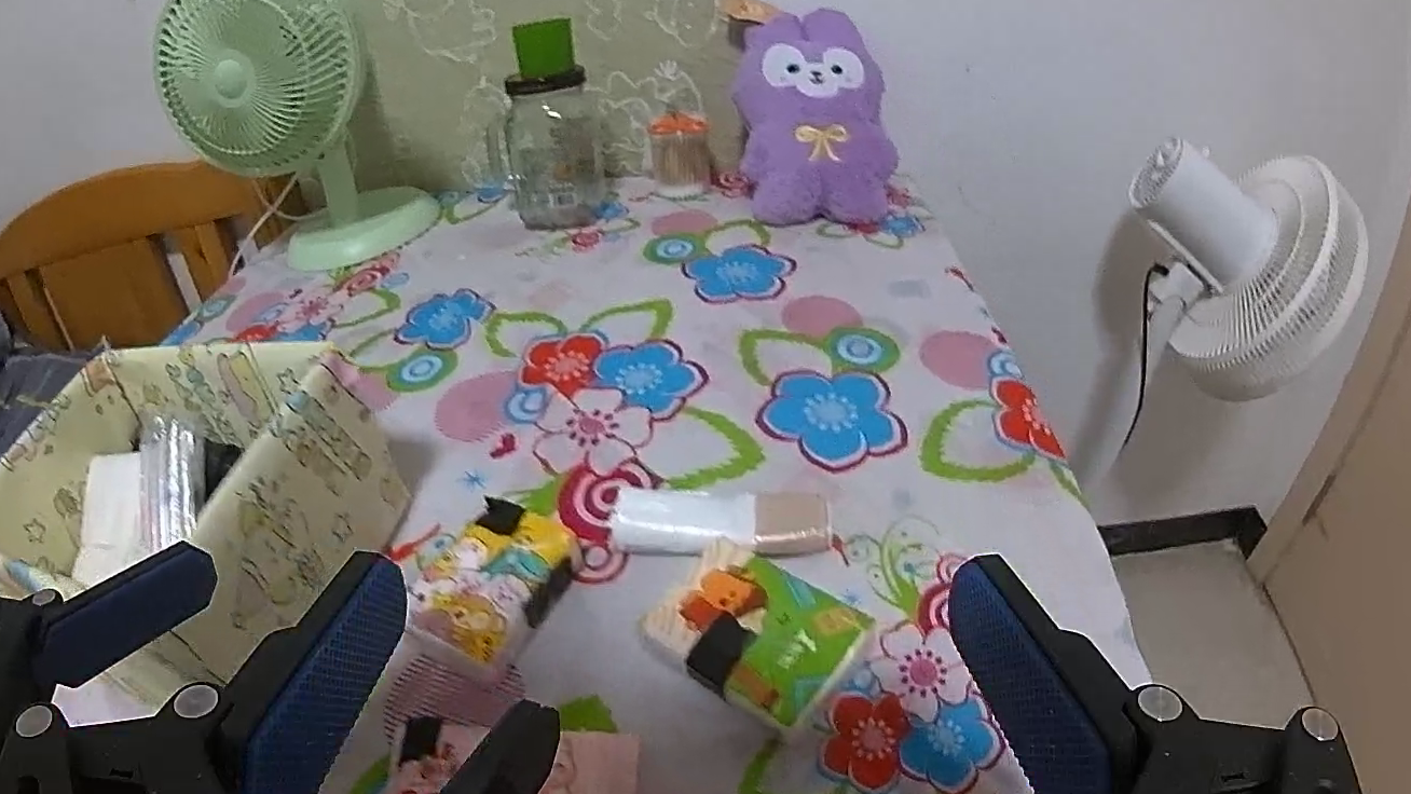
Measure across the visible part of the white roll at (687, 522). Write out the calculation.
Actual span ~ 9.3 cm
Edge pixels: (608, 521), (831, 526)
Span in the image = sqrt((831 - 608)**2 + (526 - 521)**2) = 223 px
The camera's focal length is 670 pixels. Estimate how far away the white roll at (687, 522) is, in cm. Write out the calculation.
Distance from the camera = focal length * actual span / span in the image = 670 * 9.3 / 223 = 27.9 cm
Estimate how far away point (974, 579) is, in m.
0.10
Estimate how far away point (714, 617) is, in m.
0.23
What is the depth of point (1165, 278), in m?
0.54
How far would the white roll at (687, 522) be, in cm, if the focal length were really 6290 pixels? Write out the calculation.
Distance from the camera = focal length * actual span / span in the image = 6290 * 9.3 / 223 = 262.3 cm
